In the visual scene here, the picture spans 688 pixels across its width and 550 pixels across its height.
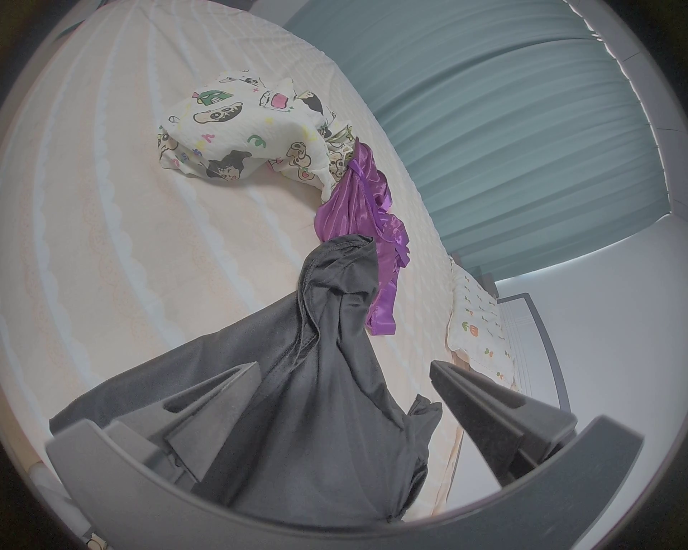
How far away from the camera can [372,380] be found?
0.810 ft

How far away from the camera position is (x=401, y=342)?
353 mm

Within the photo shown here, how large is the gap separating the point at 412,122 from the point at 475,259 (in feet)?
3.863

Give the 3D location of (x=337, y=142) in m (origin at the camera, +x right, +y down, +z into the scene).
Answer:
(-0.010, -0.215, 0.263)

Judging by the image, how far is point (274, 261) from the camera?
20.1 centimetres

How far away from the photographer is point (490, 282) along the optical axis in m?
1.196

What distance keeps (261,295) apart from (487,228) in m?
1.580

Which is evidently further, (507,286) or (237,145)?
(507,286)

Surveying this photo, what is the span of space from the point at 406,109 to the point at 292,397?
1673mm

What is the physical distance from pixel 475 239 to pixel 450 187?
1.473 feet

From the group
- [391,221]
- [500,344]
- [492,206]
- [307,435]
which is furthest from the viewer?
[492,206]

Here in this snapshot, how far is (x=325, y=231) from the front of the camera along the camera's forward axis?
0.253 meters

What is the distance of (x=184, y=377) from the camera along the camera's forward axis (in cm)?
10.1

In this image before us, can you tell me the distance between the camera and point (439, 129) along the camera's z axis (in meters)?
1.005

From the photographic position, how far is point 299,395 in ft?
0.557

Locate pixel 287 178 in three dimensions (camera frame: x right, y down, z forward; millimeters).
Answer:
(-82, -143, 250)

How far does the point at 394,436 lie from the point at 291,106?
0.501 m

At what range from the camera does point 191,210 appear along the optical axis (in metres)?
0.144

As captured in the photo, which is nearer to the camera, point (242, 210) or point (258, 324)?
point (258, 324)

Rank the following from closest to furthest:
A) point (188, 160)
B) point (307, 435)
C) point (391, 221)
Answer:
point (188, 160), point (307, 435), point (391, 221)

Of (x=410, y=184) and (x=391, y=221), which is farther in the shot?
(x=410, y=184)

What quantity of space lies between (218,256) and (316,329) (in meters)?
0.130

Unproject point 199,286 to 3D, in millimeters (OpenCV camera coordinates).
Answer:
(-126, 11, 137)
